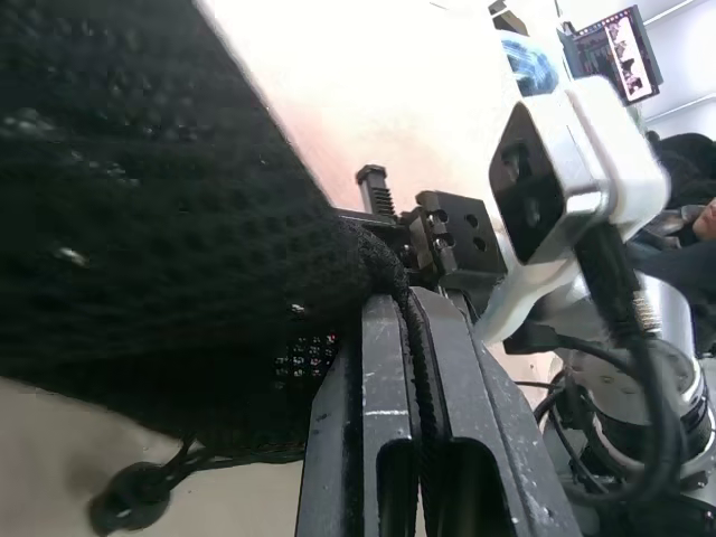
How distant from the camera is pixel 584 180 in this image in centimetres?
11.5

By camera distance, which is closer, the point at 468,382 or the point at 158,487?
the point at 468,382

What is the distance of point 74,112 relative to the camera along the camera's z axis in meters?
0.066

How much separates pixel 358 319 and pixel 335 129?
0.197 meters

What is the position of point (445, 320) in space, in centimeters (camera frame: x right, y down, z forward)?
(1.5, 0.9, 7.7)

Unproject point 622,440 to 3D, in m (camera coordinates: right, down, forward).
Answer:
(0.154, 0.099, 0.255)

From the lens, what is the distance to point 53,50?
0.210 ft

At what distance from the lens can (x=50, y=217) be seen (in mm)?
68

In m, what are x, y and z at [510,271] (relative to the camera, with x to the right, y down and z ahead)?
(0.057, 0.000, 0.165)

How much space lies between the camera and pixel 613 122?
0.394 feet

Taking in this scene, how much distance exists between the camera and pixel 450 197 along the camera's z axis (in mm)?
154

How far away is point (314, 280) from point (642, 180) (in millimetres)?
91

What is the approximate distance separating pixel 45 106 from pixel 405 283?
6.5 centimetres

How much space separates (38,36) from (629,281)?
5.48 inches

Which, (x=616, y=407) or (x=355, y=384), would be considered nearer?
(x=355, y=384)

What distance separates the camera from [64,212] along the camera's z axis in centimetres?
6.9

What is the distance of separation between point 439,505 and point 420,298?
3.5cm

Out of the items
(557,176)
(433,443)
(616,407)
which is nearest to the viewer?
(433,443)

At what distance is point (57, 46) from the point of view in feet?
0.211

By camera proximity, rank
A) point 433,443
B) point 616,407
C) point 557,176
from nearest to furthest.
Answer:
point 433,443, point 557,176, point 616,407

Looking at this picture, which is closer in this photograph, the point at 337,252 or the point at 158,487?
the point at 337,252

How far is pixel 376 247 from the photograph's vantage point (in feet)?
0.284
